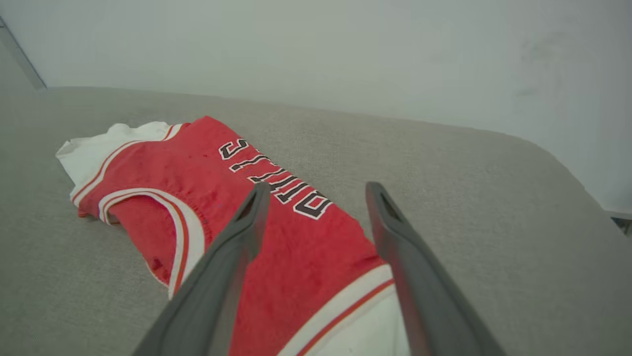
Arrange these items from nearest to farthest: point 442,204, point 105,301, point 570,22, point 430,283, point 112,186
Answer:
1. point 430,283
2. point 105,301
3. point 112,186
4. point 442,204
5. point 570,22

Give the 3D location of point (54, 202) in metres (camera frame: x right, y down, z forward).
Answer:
(-0.281, 0.029, 0.246)

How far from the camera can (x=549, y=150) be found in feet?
1.88

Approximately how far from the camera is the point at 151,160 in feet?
0.82

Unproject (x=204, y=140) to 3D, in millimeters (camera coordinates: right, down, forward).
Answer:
(-134, -43, 290)

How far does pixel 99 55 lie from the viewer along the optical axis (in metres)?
0.64

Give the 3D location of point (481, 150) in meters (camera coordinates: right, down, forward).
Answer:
(0.254, -0.040, 0.362)

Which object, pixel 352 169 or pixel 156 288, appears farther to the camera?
pixel 352 169

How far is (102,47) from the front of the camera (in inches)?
24.52

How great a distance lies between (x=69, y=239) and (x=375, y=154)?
1.141 ft

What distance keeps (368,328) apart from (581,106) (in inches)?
27.41

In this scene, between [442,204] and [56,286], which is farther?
[442,204]

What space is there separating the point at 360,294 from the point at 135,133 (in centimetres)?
34.2

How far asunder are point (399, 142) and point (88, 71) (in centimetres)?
90.0

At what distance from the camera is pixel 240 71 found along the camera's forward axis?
0.60 meters

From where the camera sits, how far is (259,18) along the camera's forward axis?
0.51 meters

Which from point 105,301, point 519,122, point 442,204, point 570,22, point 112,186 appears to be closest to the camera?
point 105,301

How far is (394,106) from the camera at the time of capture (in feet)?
1.91

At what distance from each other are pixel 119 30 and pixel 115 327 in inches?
28.42

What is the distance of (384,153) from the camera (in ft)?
1.10

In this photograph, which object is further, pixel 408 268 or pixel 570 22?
pixel 570 22

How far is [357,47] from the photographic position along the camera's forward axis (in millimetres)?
516

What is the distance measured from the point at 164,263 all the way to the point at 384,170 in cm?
24.8
